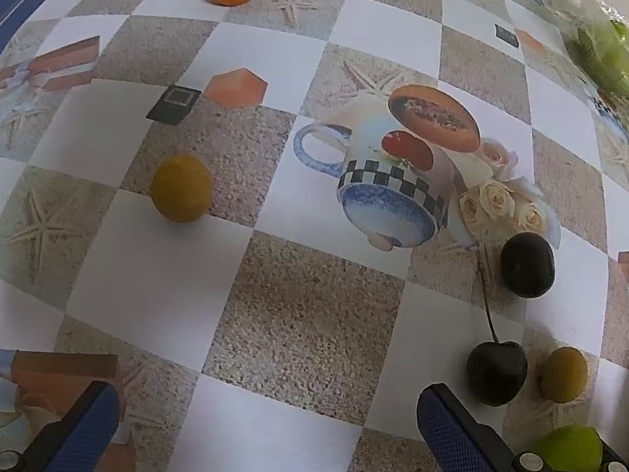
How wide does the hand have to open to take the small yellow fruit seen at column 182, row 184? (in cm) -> 2.4
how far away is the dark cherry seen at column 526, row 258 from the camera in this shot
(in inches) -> 4.8
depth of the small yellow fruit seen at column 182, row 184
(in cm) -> 12.9
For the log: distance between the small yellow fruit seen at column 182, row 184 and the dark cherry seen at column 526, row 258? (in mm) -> 143
